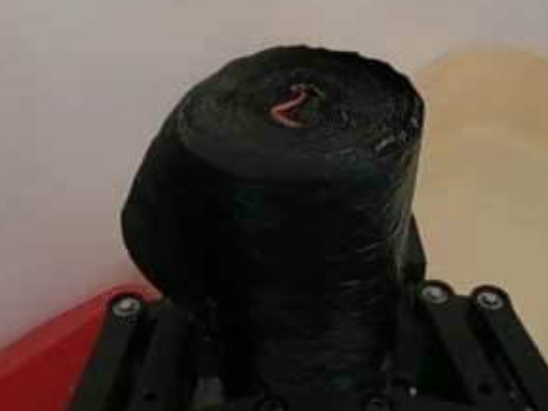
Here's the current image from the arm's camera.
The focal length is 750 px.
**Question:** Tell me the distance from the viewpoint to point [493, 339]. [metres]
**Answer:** 0.147 metres.

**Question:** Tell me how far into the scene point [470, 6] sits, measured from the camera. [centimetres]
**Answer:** 59.4 centimetres.

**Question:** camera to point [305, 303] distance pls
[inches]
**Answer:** 5.0 inches.

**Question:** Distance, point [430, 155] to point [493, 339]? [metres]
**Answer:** 0.479 metres.

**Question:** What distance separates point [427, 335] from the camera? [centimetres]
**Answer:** 15.2 centimetres.

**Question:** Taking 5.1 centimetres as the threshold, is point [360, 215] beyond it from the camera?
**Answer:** Yes.

